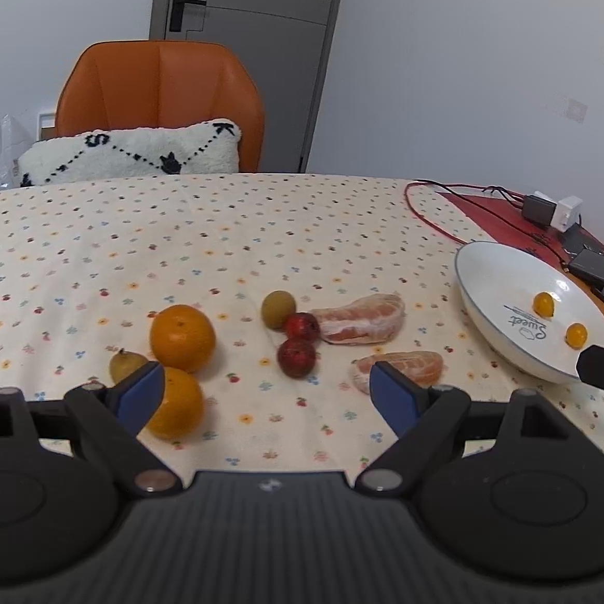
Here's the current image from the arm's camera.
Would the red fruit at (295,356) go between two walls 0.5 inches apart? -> No
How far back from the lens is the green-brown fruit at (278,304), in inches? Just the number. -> 10.8
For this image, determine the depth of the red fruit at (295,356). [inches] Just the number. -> 9.4
